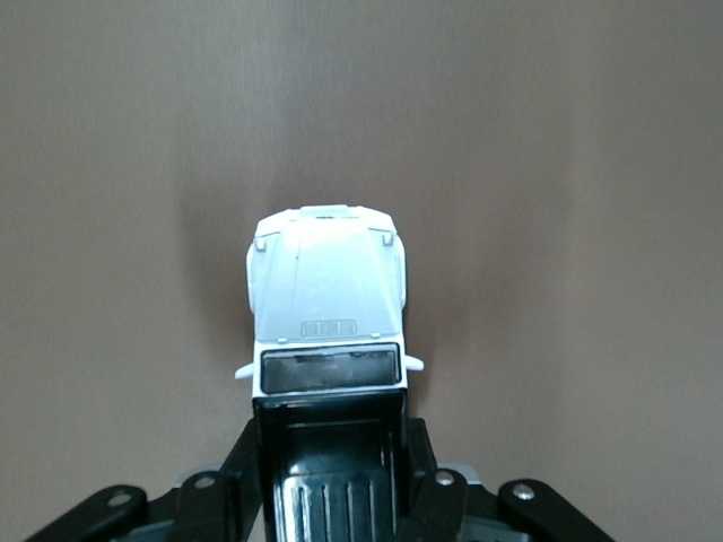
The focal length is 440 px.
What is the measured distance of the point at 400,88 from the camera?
155 millimetres

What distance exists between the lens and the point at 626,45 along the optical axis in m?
0.158

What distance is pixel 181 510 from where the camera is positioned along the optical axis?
0.100m

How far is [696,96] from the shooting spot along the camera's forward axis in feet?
0.534

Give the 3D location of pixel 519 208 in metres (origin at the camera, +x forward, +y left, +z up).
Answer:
(0.164, -0.058, 0.025)

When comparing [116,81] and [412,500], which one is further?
[116,81]

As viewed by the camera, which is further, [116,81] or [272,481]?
[116,81]

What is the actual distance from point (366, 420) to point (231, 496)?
1.65 inches

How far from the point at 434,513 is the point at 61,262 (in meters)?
0.150

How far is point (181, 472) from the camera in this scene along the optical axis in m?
0.170

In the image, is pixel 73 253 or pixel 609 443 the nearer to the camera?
pixel 73 253

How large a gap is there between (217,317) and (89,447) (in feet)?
0.235

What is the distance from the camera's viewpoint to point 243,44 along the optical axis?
150mm

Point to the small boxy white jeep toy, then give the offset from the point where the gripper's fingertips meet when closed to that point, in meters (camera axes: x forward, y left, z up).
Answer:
(328,299), offset (-0.032, 0.001, 0.055)

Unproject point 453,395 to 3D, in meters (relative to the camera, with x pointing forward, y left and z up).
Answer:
(0.173, -0.035, -0.047)

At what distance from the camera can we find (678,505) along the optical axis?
0.612ft

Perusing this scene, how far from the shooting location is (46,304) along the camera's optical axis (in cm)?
15.8

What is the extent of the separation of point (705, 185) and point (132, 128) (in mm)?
214
